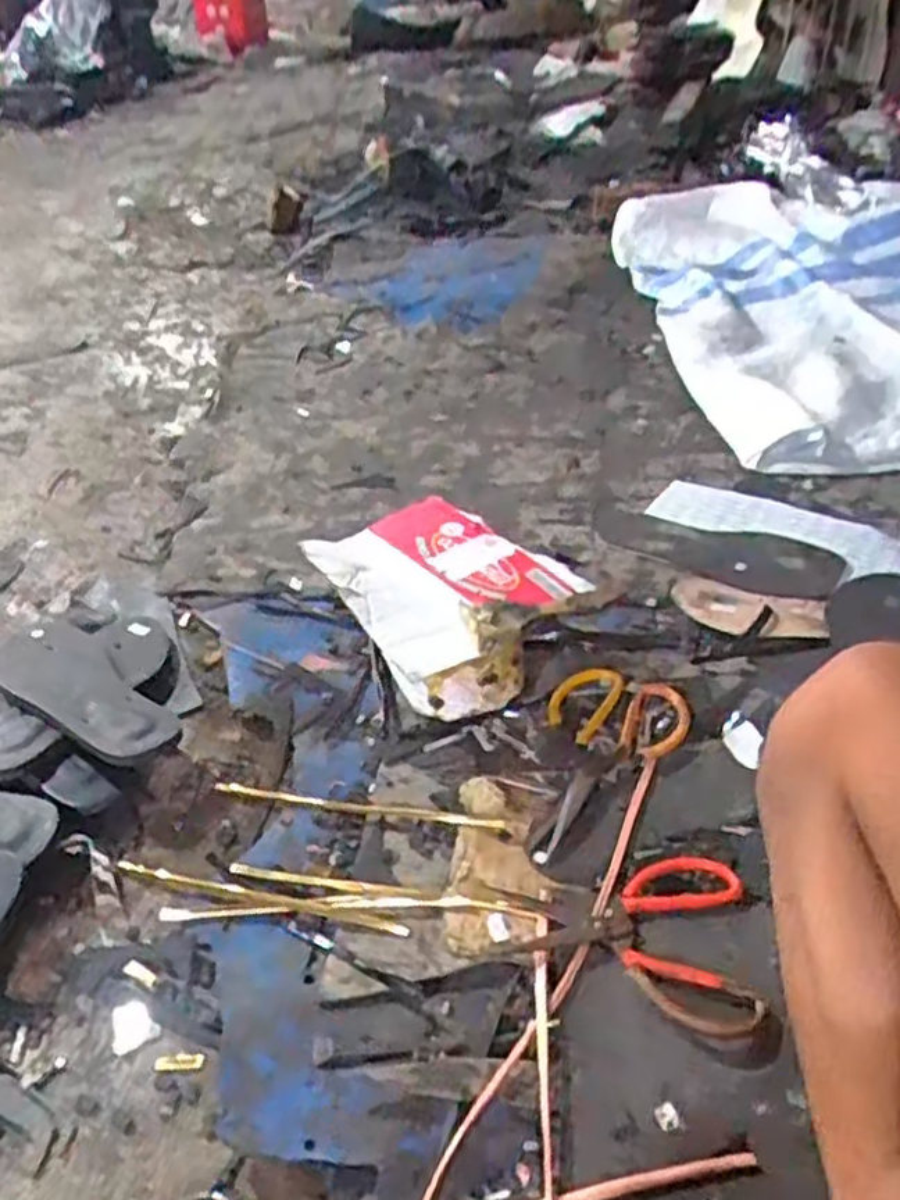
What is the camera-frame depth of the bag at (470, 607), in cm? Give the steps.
Edge pixels: (391, 512), (519, 694)
Actual size parallel to the image plane ≈ 21.9 cm
Size in the image = √((519 − 391)² + (694 − 512)²) = 223 px
Focal length ≈ 930 px
Depth = focal length × actual size ÷ size in the image = 930 × 21.9 ÷ 223 = 91.3 cm
